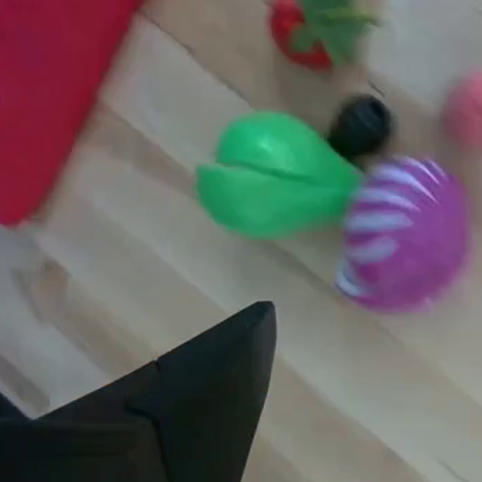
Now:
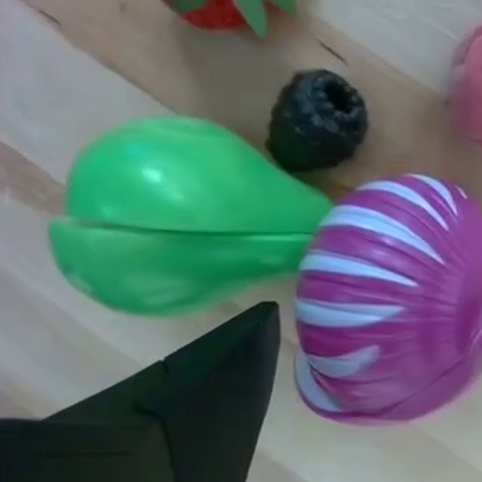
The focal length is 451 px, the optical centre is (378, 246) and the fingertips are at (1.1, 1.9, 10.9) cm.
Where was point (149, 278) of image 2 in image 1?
[255, 204]
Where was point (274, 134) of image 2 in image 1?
[334, 132]
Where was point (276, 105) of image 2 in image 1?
[339, 114]
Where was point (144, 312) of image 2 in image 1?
[244, 229]
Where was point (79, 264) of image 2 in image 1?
[214, 189]
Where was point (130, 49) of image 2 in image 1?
[242, 73]
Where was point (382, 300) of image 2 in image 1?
[397, 216]
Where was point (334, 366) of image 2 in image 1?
[366, 258]
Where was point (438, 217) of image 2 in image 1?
[432, 177]
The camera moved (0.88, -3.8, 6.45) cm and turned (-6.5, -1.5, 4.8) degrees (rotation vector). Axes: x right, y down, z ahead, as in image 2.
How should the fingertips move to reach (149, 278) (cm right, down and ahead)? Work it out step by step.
In image 1: (255, 204)
Lens distortion: small
Without the rotation = (255, 204) rotated by (6.5, 1.5, -4.8) degrees = (260, 162)
Parallax in y = 162 - 278 = -116 px
Pixels from centre = 162 - 246 = -84 px
Depth = (focal length * move down - pixels from centre * move ahead) / parallax = (451 * (-3.8) - (-84) * 6.45) / (-116) = (-1713.8 - (-541.8)) / (-116) = -1172 / (-116) = 10.1 cm
Right of the camera = (x - centre x) * depth / focal length = (149 - 378) * 10.1 / 451 = -5.1 cm
Down from the camera = (y - centre y) * depth / focal length = (278 - 246) * 10.1 / 451 = 0.7 cm
From the fingertips = (right, down, depth) - fingertips = (-5.1, 0.7, 10.1) - (1.1, 1.9, 10.9) = (-6.2, -1.2, -0.8) cm
Is that point where the fingertips would close? no
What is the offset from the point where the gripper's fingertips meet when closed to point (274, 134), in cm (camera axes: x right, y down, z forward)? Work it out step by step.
In image 1: (334, 132)
Lens distortion: small
Without the rotation = (334, 132) rotated by (6.5, 1.5, -4.8) degrees = (333, 80)
Parallax in x = 333 - 274 = 59 px
Pixels from centre = 333 - 378 = -45 px
Depth = (focal length * move right - pixels from centre * move ahead) / parallax = (451 * 0.88 - (-45) * 6.45) / 59 = (396.88 - (-290.25)) / 59 = 687.13 / 59 = 11.6 cm
Right of the camera = (x - centre x) * depth / focal length = (274 - 378) * 11.6 / 451 = -2.7 cm
Down from the camera = (y - centre y) * depth / focal length = (134 - 246) * 11.6 / 451 = -2.9 cm
From the fingertips = (right, down, depth) - fingertips = (-2.7, -2.9, 11.6) - (1.1, 1.9, 10.9) = (-3.8, -4.8, 0.7) cm
Is that point where the fingertips would close? no
